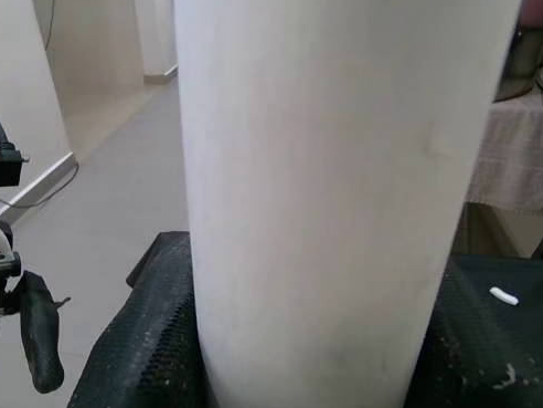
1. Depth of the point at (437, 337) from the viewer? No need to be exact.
6 cm
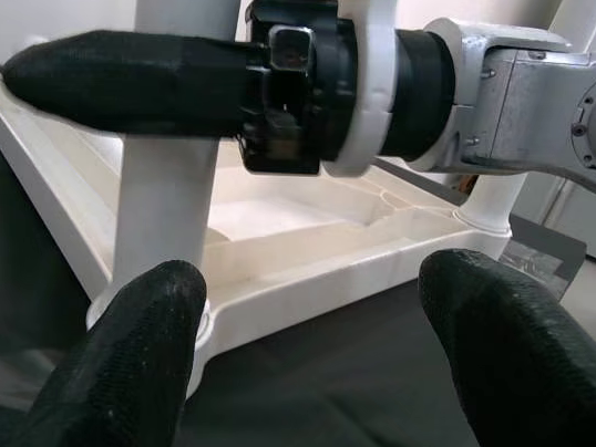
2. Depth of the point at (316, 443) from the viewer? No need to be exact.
21 cm
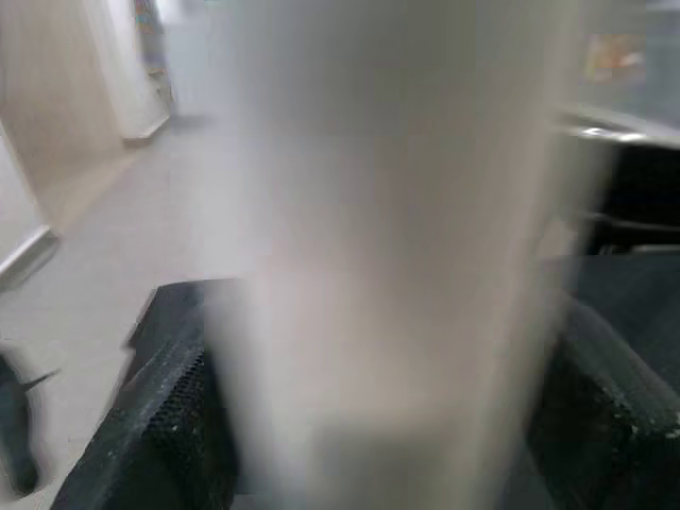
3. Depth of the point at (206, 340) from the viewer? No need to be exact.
6 cm
